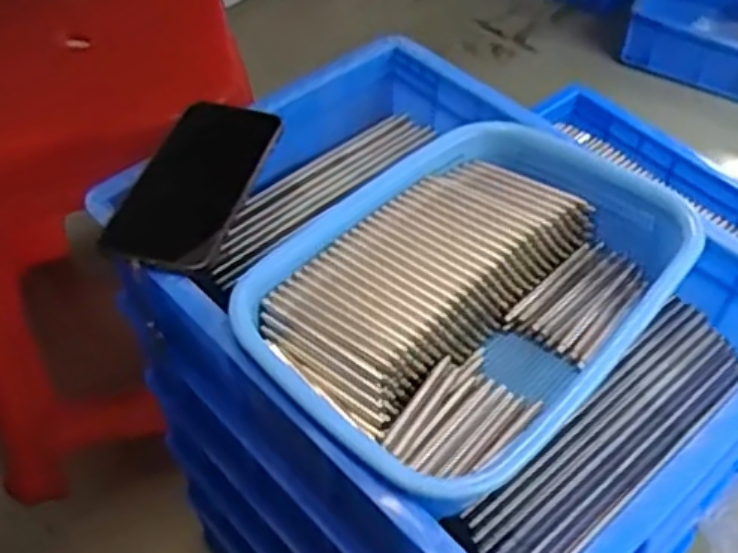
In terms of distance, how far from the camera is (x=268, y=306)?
0.513 m

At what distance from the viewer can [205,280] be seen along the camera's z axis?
1.714 ft

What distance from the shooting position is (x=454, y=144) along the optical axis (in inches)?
24.52

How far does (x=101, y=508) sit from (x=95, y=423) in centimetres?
13.8

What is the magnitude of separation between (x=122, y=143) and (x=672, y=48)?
3.636 ft

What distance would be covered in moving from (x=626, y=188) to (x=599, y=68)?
44.20 inches

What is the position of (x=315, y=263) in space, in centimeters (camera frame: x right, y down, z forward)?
(-3.5, -0.9, 54.1)

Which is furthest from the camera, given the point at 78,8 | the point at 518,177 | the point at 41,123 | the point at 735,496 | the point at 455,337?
the point at 735,496

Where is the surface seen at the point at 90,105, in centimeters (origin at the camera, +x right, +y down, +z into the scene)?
(-23.1, -14.2, 69.7)

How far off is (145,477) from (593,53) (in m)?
1.173

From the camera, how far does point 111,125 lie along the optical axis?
69.2 cm

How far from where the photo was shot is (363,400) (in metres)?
0.491

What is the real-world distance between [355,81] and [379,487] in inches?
14.48

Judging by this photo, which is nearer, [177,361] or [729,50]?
[177,361]

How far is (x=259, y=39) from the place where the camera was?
1.522m

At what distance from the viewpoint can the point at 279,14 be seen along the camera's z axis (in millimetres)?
1519

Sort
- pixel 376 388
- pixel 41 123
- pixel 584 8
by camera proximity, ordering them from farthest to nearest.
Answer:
1. pixel 584 8
2. pixel 41 123
3. pixel 376 388

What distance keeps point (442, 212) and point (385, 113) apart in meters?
0.175

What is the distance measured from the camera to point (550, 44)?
1647 millimetres

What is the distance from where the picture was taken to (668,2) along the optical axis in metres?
1.669

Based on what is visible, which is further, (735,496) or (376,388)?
(735,496)

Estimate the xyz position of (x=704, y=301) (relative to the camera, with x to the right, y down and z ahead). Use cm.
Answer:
(22.9, 1.7, 57.4)

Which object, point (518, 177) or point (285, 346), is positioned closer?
point (285, 346)
